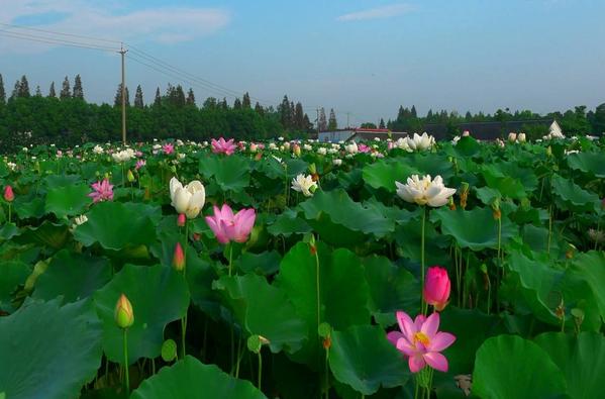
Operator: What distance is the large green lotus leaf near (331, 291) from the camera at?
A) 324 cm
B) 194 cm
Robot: A) 324 cm
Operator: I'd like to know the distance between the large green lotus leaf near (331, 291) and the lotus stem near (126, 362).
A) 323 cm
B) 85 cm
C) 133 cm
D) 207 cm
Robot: B) 85 cm
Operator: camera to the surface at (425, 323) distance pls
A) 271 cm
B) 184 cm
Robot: A) 271 cm
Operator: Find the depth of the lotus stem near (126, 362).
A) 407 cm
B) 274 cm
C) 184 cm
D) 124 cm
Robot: B) 274 cm
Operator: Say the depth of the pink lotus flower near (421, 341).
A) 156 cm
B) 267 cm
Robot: B) 267 cm
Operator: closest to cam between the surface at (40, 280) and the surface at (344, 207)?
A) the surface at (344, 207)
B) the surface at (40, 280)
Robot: B) the surface at (40, 280)
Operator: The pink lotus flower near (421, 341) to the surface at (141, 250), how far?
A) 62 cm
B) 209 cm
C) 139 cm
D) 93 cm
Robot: C) 139 cm
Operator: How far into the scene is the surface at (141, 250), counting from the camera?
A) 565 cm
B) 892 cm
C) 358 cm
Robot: C) 358 cm
